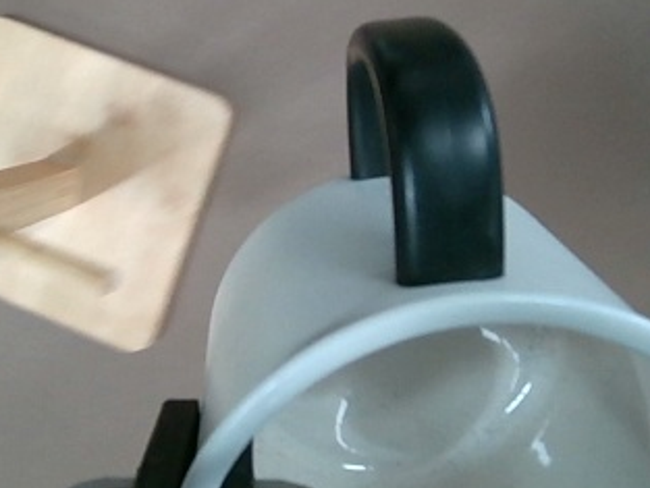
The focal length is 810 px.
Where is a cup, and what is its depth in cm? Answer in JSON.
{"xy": [439, 368], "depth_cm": 19.4}
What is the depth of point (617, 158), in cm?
42.9
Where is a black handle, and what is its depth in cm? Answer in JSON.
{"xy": [420, 104], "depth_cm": 11.7}
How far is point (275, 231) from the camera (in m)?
0.172
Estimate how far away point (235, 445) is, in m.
0.121
